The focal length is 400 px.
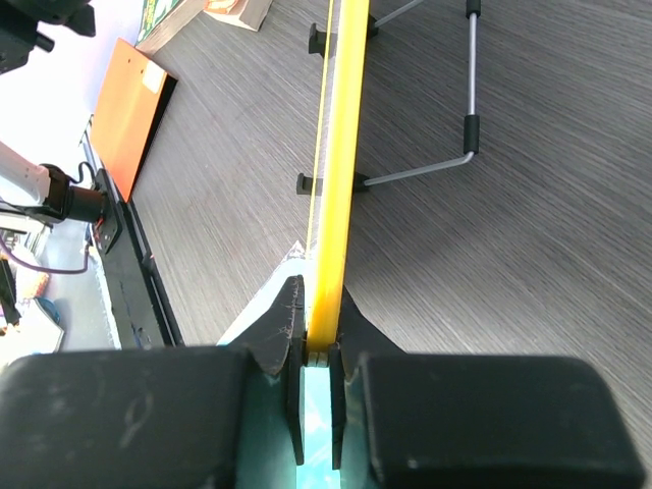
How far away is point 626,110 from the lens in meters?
0.23

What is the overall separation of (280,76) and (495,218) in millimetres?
310

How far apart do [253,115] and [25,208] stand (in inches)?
17.30

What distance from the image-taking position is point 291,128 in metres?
0.43

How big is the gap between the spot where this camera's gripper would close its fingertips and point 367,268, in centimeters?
19.4

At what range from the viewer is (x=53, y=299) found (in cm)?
91.1

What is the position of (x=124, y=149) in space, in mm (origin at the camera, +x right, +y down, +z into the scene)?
(-375, -176, 733)

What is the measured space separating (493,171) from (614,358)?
136mm

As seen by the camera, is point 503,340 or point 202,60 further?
point 202,60

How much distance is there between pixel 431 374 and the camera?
33mm

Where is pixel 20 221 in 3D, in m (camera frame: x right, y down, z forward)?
(-0.823, -0.061, 1.059)

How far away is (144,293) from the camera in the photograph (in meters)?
0.61

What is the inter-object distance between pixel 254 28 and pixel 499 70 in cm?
34.2

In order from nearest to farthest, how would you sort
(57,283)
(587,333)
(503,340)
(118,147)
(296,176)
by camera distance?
1. (587,333)
2. (503,340)
3. (296,176)
4. (118,147)
5. (57,283)

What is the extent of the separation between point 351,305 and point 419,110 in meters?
0.26

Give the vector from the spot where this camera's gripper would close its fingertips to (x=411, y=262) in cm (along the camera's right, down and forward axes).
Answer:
(6.8, -0.4, 16.3)

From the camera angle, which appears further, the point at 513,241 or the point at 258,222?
the point at 258,222

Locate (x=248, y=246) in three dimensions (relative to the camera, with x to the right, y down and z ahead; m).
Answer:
(-0.091, 0.002, 0.456)

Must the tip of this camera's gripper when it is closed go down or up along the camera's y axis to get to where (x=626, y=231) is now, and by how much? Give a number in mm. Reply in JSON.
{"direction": "up", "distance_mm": 25}

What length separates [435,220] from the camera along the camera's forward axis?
0.30 m

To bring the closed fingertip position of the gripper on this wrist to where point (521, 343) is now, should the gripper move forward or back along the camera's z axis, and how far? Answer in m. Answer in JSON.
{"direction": "forward", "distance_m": 0.103}

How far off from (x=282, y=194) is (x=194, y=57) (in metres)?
0.35

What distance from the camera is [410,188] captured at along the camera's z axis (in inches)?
12.73

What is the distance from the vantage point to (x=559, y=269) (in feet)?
0.80

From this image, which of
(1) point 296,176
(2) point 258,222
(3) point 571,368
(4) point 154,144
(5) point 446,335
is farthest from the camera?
(4) point 154,144

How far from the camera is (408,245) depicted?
316 mm

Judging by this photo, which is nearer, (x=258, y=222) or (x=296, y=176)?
(x=296, y=176)
